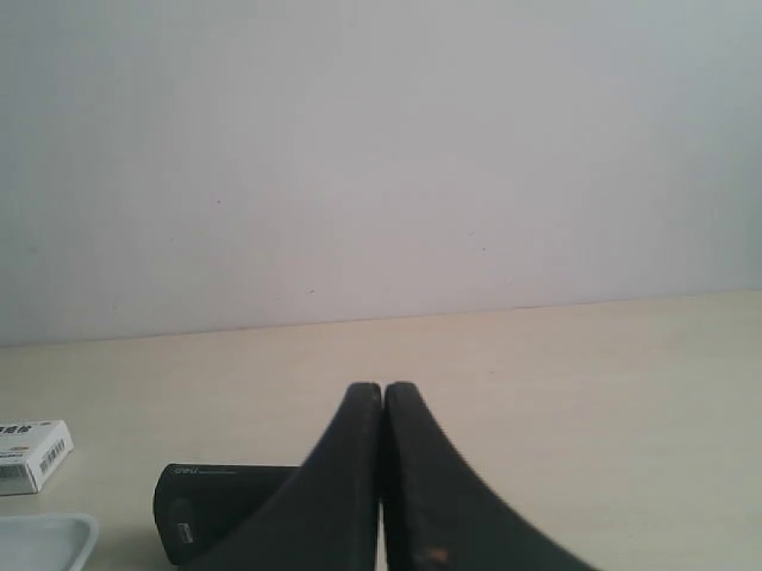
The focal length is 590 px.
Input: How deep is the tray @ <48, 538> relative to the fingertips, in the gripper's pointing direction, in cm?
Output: 21.9cm from the fingertips.
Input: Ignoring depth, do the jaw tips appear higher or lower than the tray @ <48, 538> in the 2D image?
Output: The jaw tips are higher in the 2D image.
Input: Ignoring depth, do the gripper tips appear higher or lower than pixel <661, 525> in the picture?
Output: The gripper tips are higher in the picture.
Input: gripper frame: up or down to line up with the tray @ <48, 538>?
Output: Shift down.
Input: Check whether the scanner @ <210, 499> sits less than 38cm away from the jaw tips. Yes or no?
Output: Yes
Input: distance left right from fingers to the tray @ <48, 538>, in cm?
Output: My estimate is 22.7cm to the left.
